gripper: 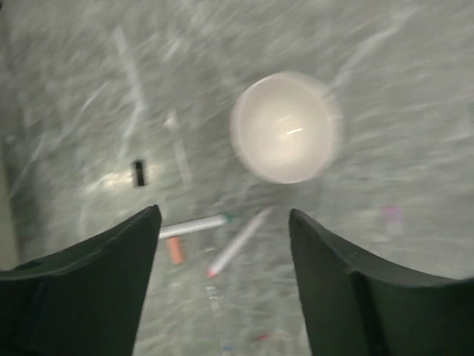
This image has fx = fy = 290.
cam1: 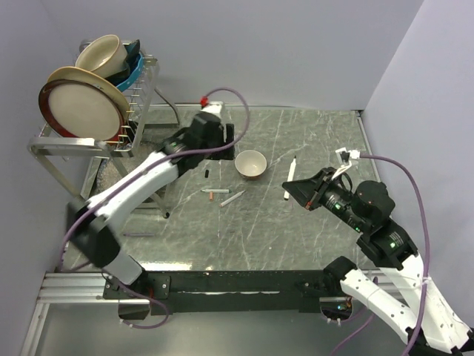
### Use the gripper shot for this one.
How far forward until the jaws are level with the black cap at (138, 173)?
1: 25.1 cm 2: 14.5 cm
2

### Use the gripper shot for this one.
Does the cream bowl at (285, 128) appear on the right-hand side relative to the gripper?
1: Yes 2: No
1

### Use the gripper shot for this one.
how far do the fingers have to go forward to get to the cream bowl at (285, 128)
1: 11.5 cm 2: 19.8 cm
2

